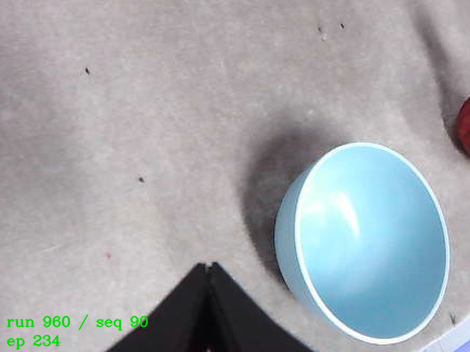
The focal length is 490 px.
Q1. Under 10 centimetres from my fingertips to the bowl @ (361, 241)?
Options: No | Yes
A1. No

